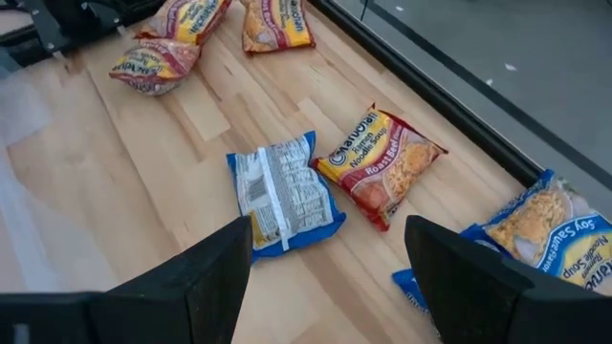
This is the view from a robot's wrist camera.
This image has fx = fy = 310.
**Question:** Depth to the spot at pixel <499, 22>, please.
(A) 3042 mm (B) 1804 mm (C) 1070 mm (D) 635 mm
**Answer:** (B)

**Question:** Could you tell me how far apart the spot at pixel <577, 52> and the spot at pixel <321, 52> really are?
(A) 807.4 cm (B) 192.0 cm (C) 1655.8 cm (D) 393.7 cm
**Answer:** (B)

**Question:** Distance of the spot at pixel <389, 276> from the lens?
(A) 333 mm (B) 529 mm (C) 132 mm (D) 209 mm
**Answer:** (A)

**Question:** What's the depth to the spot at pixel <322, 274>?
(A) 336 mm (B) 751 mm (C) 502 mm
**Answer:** (A)

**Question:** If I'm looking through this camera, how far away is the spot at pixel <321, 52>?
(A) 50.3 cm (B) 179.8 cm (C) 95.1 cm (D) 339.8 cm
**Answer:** (A)

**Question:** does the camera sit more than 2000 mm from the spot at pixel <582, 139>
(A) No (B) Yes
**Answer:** (A)

